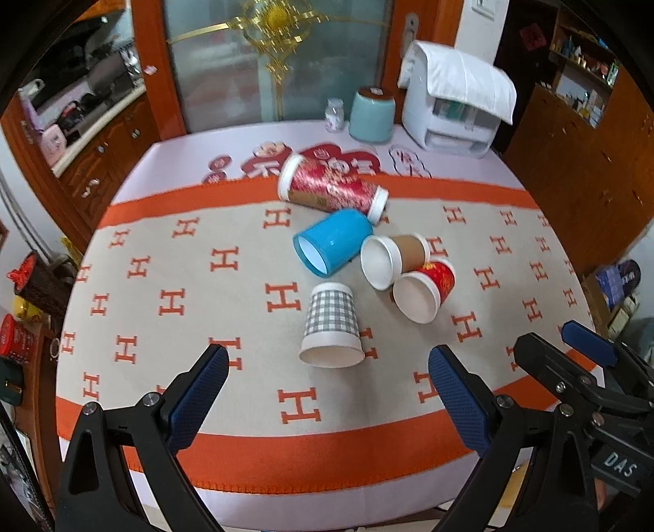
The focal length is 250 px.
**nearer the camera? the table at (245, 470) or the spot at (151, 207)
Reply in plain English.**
The nearer one is the table at (245, 470).

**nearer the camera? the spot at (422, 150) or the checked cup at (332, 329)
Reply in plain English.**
The nearer one is the checked cup at (332, 329).

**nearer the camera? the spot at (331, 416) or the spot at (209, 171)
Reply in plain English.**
The nearer one is the spot at (331, 416).

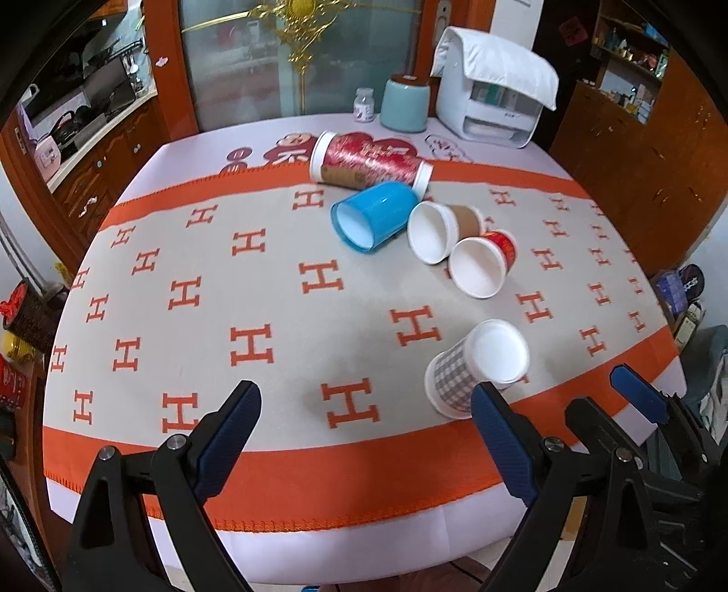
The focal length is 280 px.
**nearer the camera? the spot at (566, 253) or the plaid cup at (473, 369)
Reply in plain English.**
The nearer one is the plaid cup at (473, 369).

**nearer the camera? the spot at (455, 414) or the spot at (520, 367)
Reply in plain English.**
The nearer one is the spot at (520, 367).

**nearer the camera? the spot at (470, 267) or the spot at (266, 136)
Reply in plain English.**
The nearer one is the spot at (470, 267).

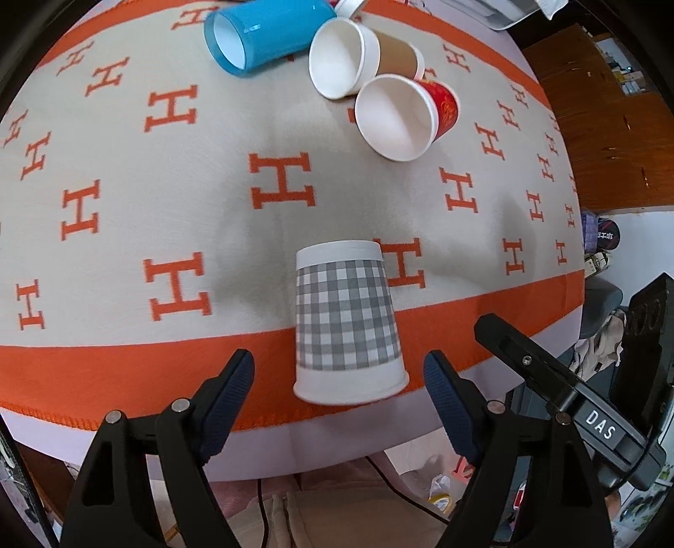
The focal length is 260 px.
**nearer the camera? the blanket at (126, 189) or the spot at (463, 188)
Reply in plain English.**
The nearer one is the blanket at (126, 189).

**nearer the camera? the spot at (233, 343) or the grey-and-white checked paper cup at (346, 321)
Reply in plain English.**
The nearer one is the grey-and-white checked paper cup at (346, 321).

